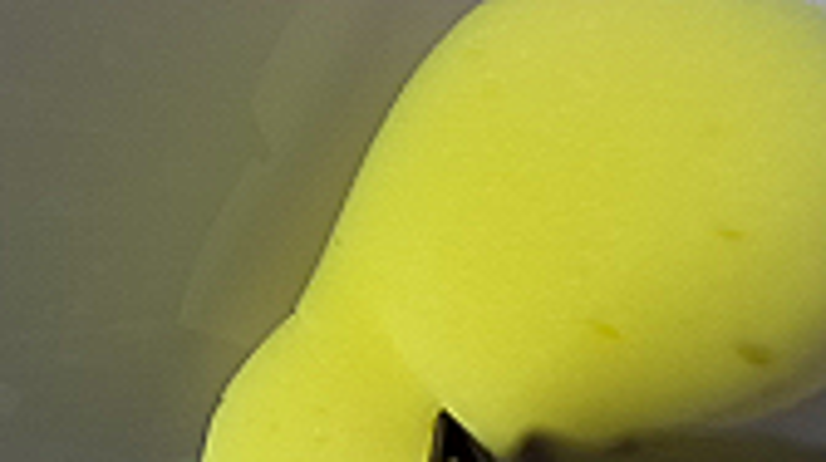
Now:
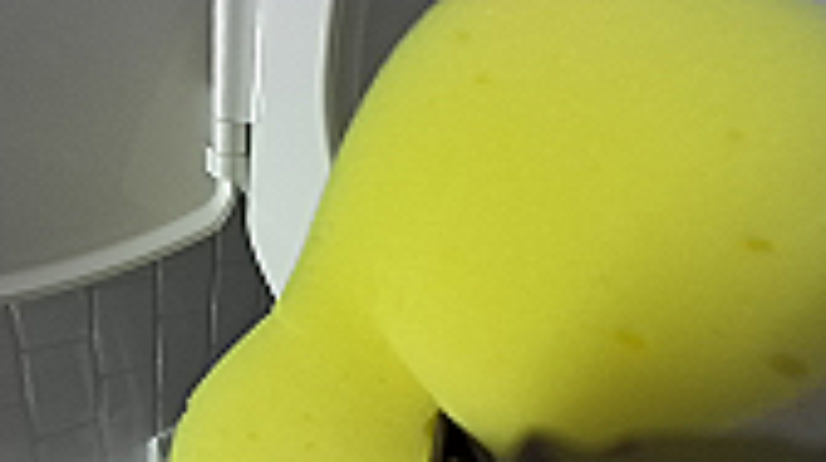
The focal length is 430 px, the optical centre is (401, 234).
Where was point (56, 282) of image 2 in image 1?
out of view
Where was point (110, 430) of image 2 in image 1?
out of view
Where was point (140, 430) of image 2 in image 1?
out of view
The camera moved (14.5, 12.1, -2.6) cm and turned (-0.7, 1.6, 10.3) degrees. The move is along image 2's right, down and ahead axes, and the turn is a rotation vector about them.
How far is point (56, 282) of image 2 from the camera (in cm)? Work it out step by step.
In image 1: out of view, so can't triangulate
Depth by eye ≈ 26.1 cm
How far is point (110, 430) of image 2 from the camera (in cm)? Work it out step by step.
In image 1: out of view, so can't triangulate
Depth by eye ≈ 67.1 cm
